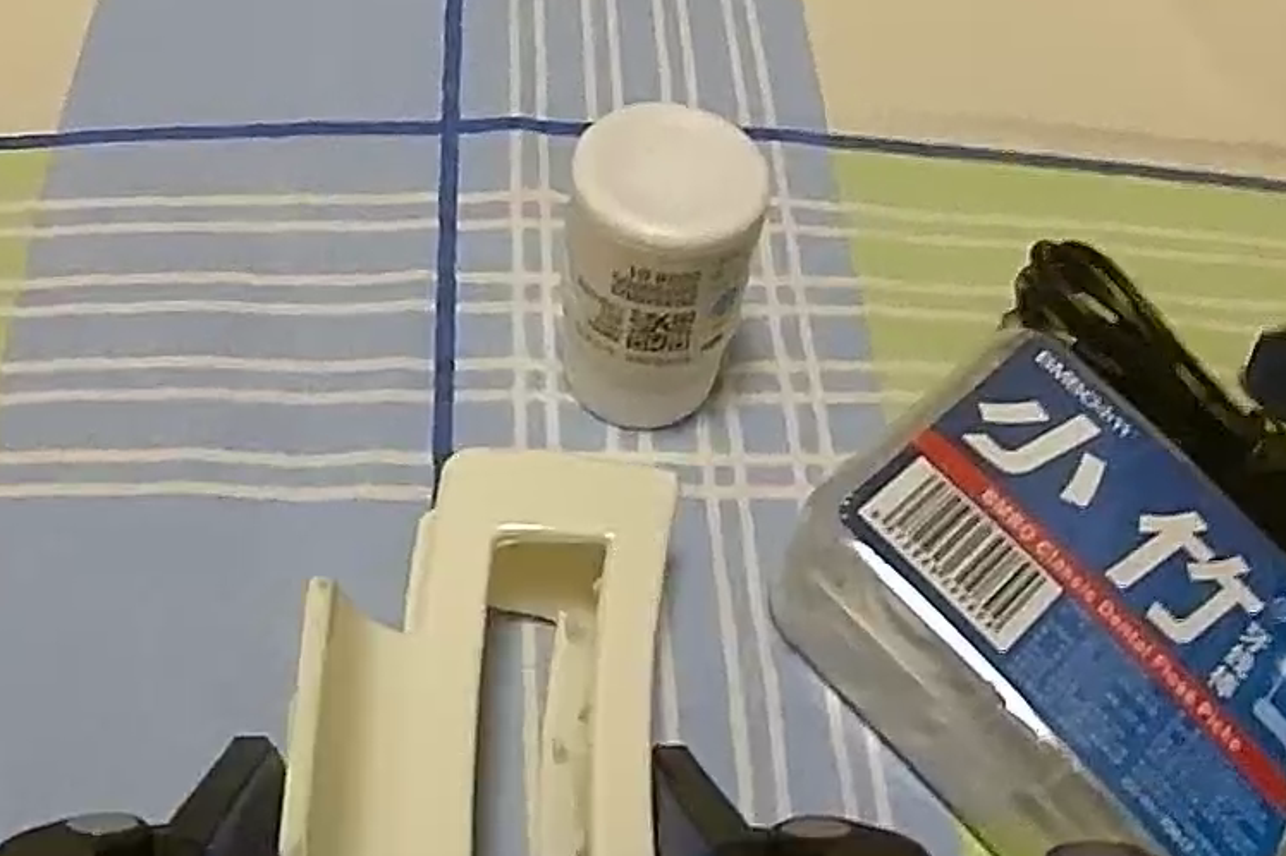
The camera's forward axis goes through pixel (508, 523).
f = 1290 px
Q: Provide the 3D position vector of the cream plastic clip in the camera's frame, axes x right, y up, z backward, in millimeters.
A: (5, -34, -158)
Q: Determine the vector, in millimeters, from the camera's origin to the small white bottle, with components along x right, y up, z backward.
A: (24, 27, -166)
